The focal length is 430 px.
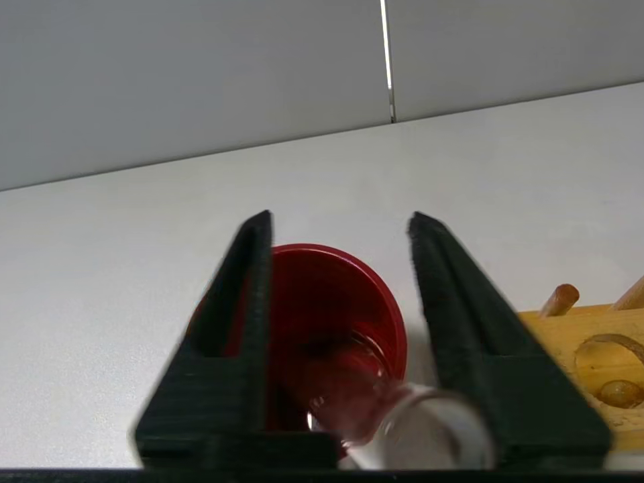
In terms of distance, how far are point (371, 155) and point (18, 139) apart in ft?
0.90

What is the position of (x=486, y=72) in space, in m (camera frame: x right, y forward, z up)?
(0.108, 0.287, 0.111)

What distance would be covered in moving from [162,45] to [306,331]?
0.20 metres

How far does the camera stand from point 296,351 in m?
0.22

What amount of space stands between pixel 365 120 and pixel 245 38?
0.347ft

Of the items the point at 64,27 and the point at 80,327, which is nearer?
the point at 64,27

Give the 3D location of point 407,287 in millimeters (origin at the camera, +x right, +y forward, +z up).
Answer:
(49, 254, -27)

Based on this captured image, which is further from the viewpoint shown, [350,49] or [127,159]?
[127,159]

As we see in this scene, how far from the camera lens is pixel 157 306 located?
0.929ft

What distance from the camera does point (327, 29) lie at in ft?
0.84

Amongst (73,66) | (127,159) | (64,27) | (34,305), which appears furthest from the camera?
(127,159)

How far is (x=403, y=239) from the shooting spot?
271 mm

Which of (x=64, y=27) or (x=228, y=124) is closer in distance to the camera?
(x=64, y=27)

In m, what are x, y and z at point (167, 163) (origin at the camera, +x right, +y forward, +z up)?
(-0.127, 0.350, 0.064)

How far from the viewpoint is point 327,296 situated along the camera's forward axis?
200 millimetres

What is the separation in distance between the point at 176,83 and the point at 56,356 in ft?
0.66

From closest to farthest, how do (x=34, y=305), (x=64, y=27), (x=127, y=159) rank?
(x=64, y=27) < (x=34, y=305) < (x=127, y=159)

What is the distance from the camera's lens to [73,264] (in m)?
0.32

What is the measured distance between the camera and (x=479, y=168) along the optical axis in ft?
0.94

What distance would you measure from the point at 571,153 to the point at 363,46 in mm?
147

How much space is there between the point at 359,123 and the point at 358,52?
0.200 ft

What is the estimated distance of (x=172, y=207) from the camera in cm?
32.5

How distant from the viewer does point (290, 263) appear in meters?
0.18
